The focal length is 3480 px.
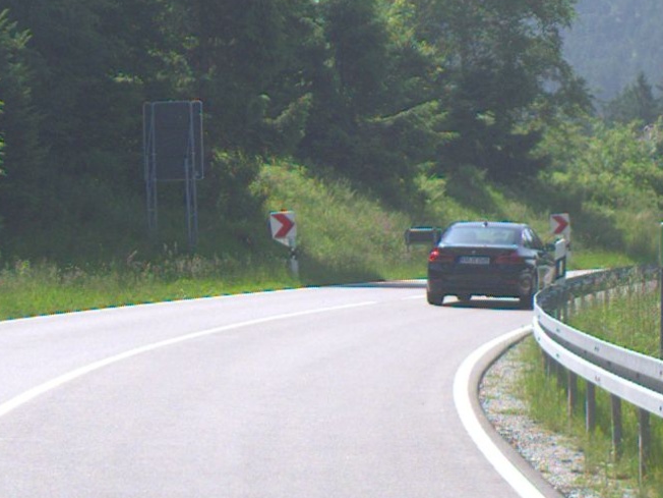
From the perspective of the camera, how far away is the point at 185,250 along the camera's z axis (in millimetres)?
69532

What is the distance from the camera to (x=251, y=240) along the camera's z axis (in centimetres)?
7365

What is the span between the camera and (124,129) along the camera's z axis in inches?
3039

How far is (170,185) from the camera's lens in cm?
7632

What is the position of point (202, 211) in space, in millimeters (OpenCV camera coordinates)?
(-2763, -807, 74709)

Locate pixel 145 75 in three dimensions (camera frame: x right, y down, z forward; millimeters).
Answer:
(-4115, -3825, 77363)

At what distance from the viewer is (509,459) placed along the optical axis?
73.2 feet

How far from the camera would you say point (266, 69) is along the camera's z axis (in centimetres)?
7843

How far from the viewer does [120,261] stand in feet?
218

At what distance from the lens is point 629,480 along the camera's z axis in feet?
68.0

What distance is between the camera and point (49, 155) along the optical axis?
69.1 meters
